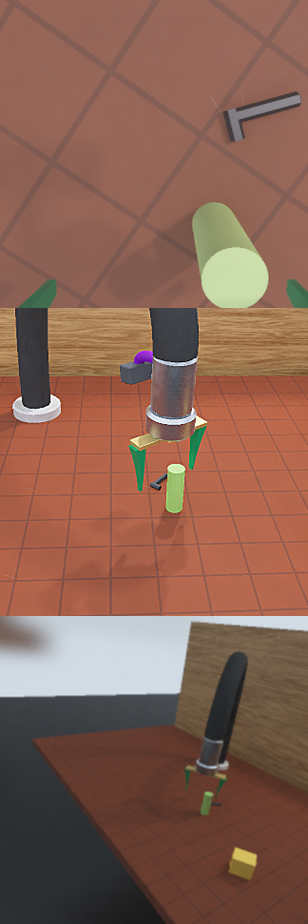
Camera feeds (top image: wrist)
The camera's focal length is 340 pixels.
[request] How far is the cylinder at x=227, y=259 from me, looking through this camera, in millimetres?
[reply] The distance from the camera to the cylinder at x=227, y=259 is 121mm.
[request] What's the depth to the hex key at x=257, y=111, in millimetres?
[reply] The hex key at x=257, y=111 appears at a camera distance of 176mm.
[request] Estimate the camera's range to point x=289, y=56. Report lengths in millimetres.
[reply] The image puts point x=289, y=56 at a depth of 180mm.
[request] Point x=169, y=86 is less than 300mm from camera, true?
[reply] Yes
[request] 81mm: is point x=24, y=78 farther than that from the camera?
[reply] Yes
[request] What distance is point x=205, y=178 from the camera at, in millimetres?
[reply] By my estimate, point x=205, y=178 is 188mm from the camera.
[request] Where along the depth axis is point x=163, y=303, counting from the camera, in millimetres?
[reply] The camera is separated from point x=163, y=303 by 197mm.
